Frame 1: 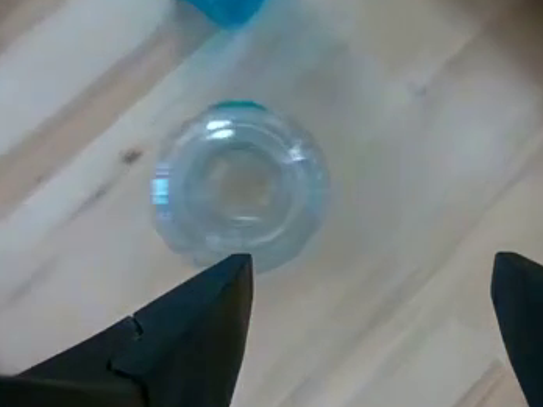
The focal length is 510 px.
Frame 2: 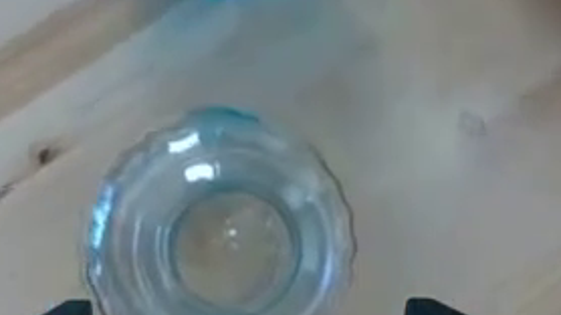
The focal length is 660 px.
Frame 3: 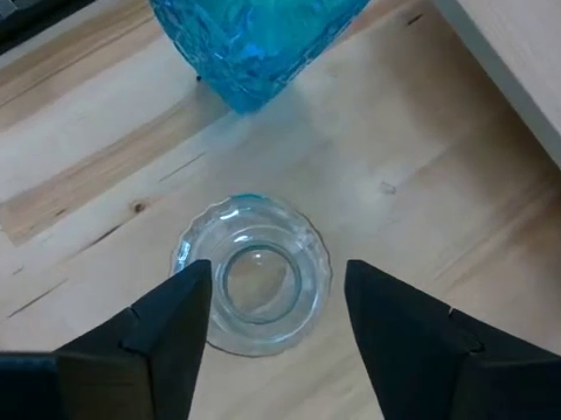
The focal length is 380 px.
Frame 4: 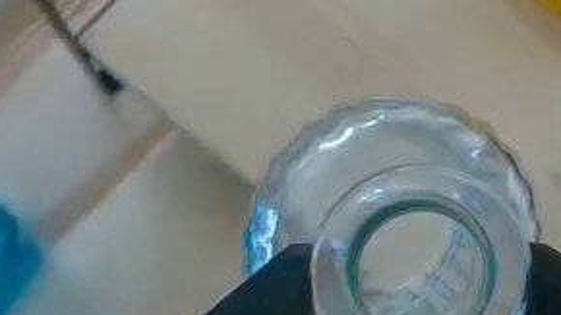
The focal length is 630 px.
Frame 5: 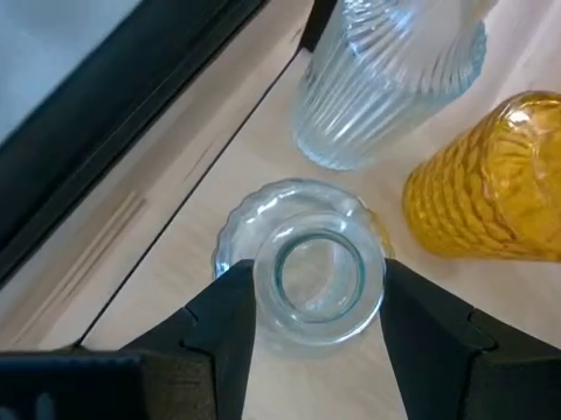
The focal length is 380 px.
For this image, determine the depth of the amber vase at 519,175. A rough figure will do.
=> roughly 5 in
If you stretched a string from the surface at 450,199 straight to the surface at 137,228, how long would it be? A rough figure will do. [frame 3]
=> roughly 7 in
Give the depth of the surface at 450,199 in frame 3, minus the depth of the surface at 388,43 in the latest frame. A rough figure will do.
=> 4 in
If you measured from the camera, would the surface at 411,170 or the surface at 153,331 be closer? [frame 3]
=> the surface at 153,331
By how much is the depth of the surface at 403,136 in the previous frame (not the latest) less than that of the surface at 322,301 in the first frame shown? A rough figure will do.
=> 5 in
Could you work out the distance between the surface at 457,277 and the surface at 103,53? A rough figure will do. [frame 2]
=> roughly 5 in
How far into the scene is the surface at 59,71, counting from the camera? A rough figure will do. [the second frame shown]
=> roughly 8 in
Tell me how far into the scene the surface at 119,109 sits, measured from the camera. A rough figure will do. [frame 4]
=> roughly 11 in
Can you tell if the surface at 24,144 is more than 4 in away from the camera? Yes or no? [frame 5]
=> yes
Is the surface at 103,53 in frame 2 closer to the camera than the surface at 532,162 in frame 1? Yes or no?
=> yes
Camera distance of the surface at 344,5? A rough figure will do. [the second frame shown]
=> roughly 9 in
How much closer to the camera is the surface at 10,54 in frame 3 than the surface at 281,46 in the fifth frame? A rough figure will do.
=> 3 in
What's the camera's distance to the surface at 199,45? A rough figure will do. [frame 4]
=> roughly 9 in
